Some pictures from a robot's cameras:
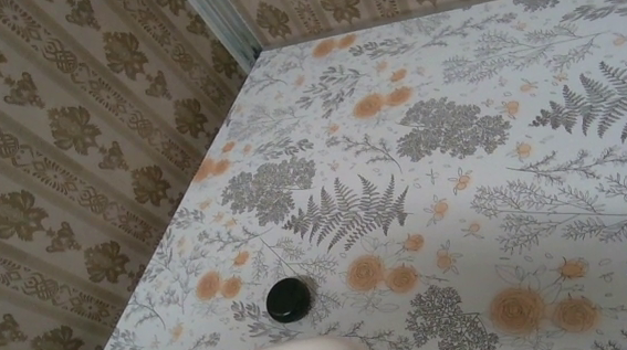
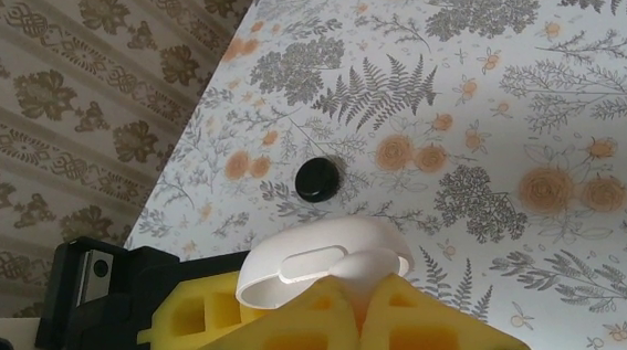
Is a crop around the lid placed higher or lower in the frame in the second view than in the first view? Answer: Higher.
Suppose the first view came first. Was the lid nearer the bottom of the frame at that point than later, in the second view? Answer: Yes.
